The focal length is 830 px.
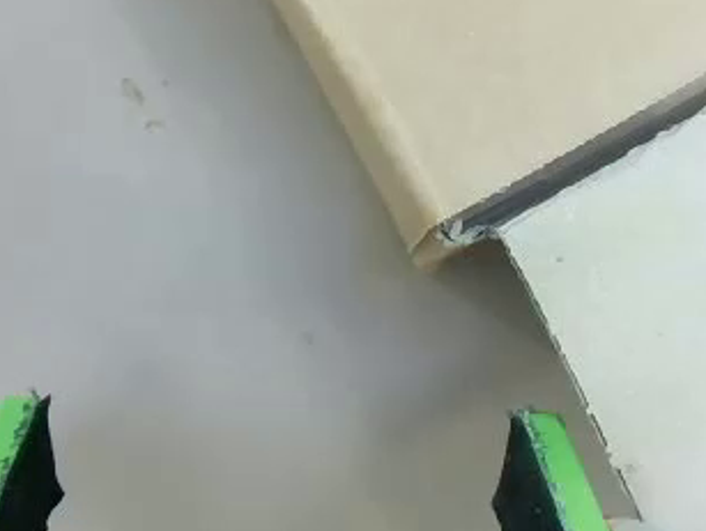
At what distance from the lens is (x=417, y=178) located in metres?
0.132

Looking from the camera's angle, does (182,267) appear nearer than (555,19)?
No

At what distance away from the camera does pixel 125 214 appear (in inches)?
9.74

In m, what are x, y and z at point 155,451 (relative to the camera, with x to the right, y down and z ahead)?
(-0.059, 0.057, 0.244)

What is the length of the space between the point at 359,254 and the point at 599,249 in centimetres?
11.8

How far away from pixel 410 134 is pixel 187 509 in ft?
0.518

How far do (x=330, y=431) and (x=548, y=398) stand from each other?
67 mm

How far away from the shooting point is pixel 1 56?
0.817 feet

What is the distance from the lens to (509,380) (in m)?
0.247

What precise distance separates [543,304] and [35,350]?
0.560ft

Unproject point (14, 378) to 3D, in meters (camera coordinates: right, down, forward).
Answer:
(-0.105, 0.036, 0.244)

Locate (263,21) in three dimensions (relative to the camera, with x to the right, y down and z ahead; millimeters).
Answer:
(-27, -76, 250)

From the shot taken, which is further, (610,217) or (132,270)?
(132,270)

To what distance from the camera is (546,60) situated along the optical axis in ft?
0.435

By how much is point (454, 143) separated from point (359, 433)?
0.133 metres

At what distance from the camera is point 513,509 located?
5.42 inches

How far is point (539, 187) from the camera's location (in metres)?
0.136

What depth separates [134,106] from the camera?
24.9 centimetres

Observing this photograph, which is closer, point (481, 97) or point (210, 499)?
point (481, 97)

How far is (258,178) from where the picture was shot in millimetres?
248

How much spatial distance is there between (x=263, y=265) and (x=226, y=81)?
5.8 cm
